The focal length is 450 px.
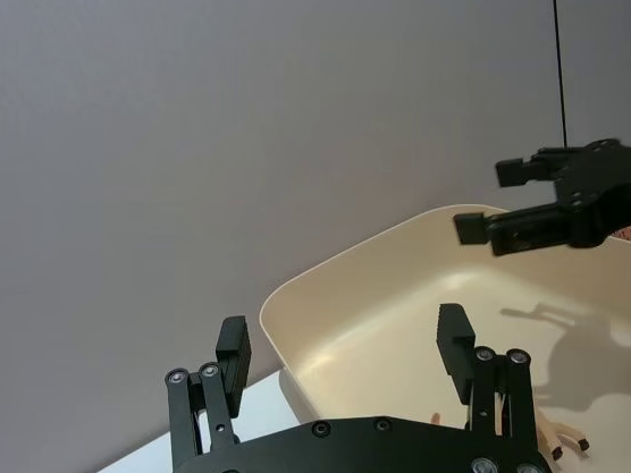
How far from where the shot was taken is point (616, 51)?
527 mm

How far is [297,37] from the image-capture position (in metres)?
0.353

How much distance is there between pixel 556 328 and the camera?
14.30 inches

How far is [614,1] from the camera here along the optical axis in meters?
0.502

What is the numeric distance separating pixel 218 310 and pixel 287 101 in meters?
0.184

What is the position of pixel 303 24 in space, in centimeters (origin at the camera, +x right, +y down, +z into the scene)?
(-0.9, -16.7, 35.3)

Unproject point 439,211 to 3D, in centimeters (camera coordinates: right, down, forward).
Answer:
(12.3, -2.5, 44.3)

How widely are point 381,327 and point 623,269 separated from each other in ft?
0.651

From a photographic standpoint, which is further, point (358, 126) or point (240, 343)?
point (358, 126)

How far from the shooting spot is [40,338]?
32.4 centimetres

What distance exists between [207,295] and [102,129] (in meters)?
0.151

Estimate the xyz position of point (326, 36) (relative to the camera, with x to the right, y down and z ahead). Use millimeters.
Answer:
(9, -162, 364)

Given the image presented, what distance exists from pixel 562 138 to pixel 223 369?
519 millimetres

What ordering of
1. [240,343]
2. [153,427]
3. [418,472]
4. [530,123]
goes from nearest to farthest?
1. [418,472]
2. [240,343]
3. [153,427]
4. [530,123]

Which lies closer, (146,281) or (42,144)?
(42,144)

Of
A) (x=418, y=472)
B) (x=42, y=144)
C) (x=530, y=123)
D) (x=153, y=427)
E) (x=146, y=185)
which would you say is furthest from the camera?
(x=530, y=123)

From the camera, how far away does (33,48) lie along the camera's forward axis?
27.9 centimetres

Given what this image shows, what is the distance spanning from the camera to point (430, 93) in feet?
1.398

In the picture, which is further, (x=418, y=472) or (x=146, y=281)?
(x=146, y=281)

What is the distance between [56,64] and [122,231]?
118 mm

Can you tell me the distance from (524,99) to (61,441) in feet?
1.798

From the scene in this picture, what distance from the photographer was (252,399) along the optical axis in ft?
1.295

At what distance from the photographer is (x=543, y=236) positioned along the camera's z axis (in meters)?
0.222
